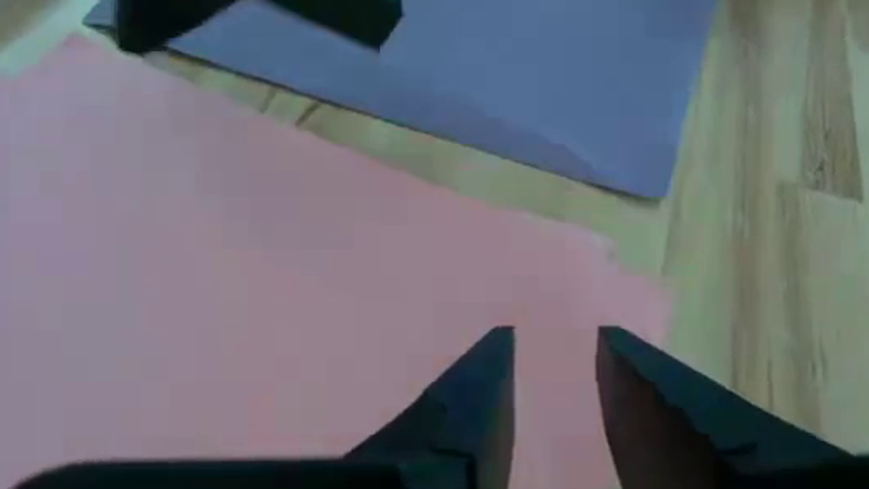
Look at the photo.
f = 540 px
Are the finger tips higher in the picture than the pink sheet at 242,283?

No.

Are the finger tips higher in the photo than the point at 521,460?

Yes.

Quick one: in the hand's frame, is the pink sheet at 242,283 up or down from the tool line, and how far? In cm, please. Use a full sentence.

For the arm to point straight at the pink sheet at 242,283, its up/down shift in gripper coordinates is 2.3 cm down.

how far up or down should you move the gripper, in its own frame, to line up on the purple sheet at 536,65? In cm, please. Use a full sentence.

The up/down offset of the purple sheet at 536,65 from the tool axis, in gripper coordinates, is 5.6 cm up.

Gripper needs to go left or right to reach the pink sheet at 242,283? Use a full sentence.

Compared with the jaws, the pink sheet at 242,283 is off to the left.

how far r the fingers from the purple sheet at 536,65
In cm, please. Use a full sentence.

The purple sheet at 536,65 sits 20.9 cm from the gripper's fingertips.

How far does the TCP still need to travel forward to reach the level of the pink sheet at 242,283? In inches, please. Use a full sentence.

For the fingertips to be even with the pink sheet at 242,283, the arm must advance 3.7 in.

